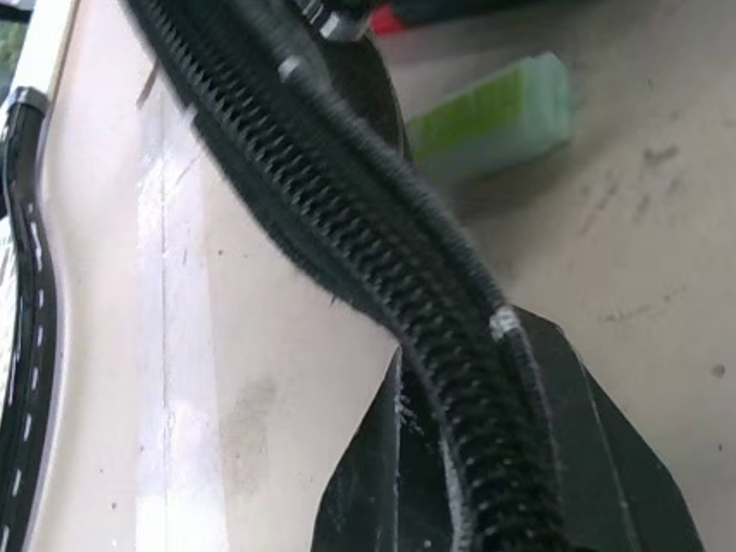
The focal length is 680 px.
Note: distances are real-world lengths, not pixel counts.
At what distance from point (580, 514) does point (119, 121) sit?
377 mm

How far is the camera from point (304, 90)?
0.070 meters

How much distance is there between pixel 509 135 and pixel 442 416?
10.2 cm

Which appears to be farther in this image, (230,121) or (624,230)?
(624,230)

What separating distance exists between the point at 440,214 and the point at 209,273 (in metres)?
0.201

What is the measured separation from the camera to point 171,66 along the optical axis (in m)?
0.082

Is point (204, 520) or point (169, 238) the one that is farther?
point (169, 238)

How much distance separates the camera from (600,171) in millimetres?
140

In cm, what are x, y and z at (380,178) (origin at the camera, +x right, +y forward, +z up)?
(0.1, 6.5, 0.9)

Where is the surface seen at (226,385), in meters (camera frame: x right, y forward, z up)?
(-0.045, 0.223, -0.036)

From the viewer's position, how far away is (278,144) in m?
0.066

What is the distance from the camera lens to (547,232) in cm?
14.5

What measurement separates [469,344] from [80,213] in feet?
1.221

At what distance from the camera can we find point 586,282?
0.134 m

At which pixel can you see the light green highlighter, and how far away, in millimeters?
(486, 116), 153 millimeters

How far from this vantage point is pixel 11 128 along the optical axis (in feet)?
1.625

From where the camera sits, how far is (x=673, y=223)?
0.407 ft

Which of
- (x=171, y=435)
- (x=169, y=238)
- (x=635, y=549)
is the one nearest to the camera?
(x=635, y=549)
